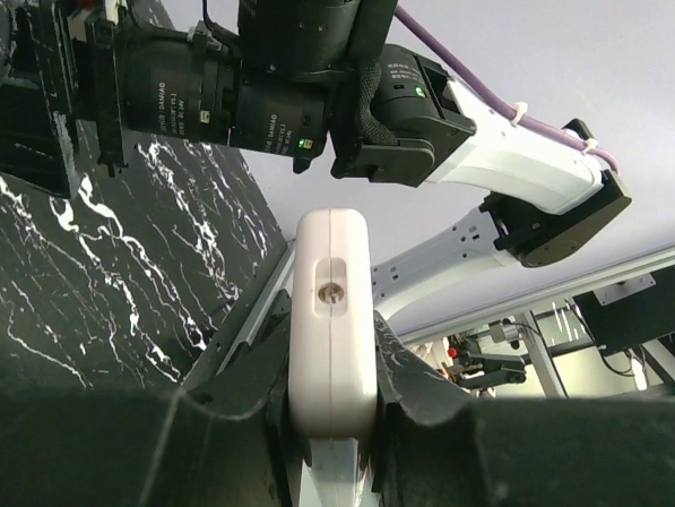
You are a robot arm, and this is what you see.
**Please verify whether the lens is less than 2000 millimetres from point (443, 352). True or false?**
True.

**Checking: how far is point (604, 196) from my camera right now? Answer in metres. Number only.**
0.378

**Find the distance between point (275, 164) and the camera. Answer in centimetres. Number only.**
83.4

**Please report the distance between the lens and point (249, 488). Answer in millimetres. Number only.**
59

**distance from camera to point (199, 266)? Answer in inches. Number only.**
20.6

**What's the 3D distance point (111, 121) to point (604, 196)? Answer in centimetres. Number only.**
37.9

